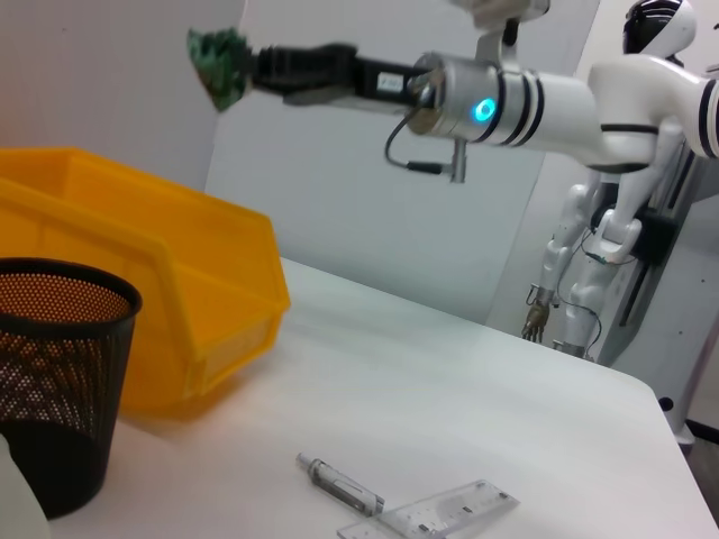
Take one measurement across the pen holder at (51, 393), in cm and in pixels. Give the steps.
True span: about 12.7 cm
Opposite edges: (71, 263), (71, 512)
Apparent span = 512 - 263 = 249 px
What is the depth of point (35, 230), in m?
0.425
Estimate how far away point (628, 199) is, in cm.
179.3
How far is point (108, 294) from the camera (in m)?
0.368
